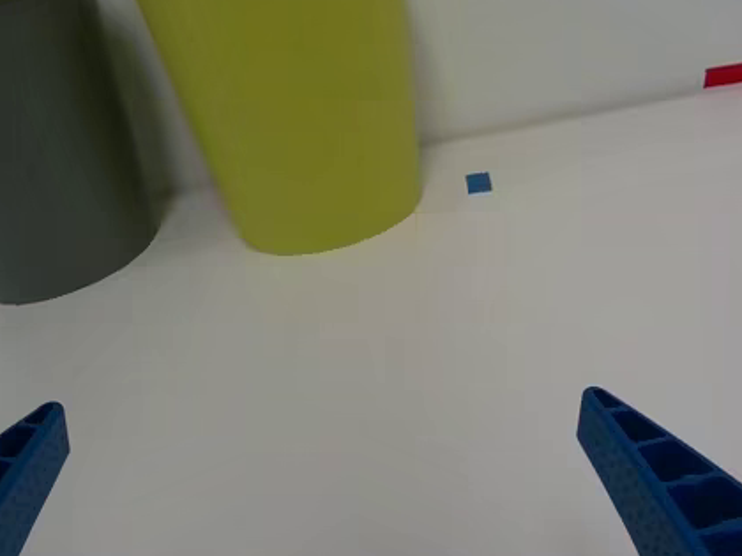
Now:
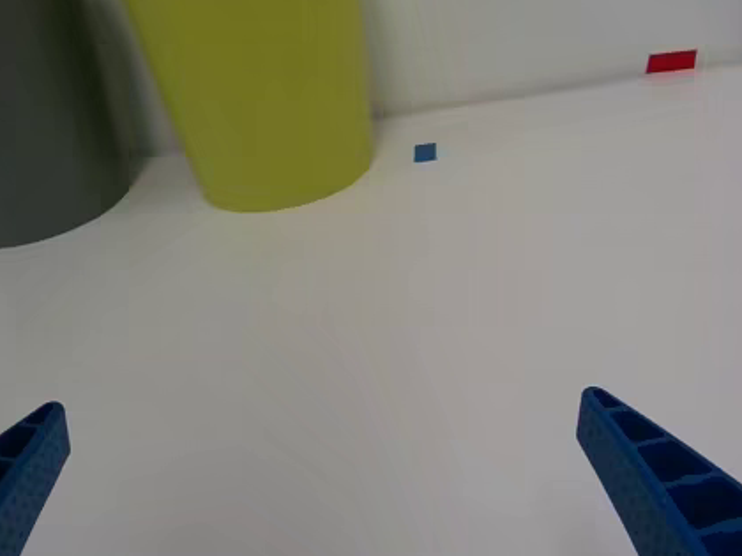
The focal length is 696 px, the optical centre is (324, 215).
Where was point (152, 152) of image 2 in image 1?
[182, 190]
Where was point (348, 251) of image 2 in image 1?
[409, 297]
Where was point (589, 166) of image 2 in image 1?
[664, 192]
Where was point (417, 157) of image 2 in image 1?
[470, 188]
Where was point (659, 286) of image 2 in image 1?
out of view
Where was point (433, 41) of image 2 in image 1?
[475, 63]
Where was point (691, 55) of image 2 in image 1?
out of view
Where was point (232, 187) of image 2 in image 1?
[271, 229]
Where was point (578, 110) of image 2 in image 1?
[637, 130]
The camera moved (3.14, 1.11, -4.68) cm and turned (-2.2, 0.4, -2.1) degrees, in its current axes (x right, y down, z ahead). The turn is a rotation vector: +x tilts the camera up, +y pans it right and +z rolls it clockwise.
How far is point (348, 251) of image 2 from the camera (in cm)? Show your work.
In image 1: (409, 297)
Lens distortion: small
Corrected for the turn = (409, 297) rotated by (2.2, -0.4, 2.1) degrees = (401, 273)
Parallax in x = 401 - 348 = 53 px
Pixels from centre = 401 - 324 = 77 px
Depth = (focal length · move right - pixels from centre · move ahead) / parallax = (696 · 3.14 - 77 · (-4.68)) / 53 = (2185.44 - (-360.36)) / 53 = 2545.8 / 53 = 48.0 cm
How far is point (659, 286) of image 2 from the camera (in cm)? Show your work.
In image 1: out of view, so can't triangulate
Estimated depth ≈ 37.9 cm
